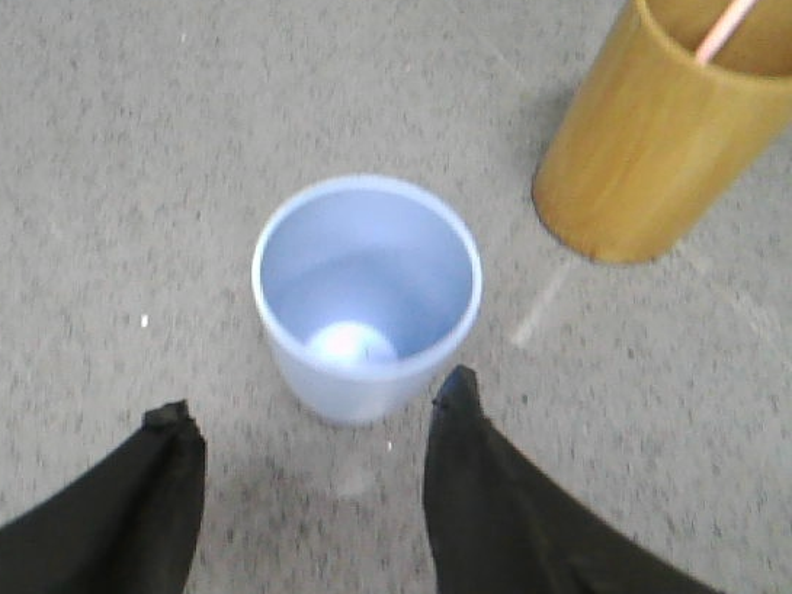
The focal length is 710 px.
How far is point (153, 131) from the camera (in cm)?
39.9
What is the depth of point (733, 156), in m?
0.28
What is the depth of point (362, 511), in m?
0.31
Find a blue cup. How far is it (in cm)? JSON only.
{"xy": [366, 292], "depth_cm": 31.8}
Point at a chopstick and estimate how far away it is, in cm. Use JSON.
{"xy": [734, 13], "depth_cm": 29.2}
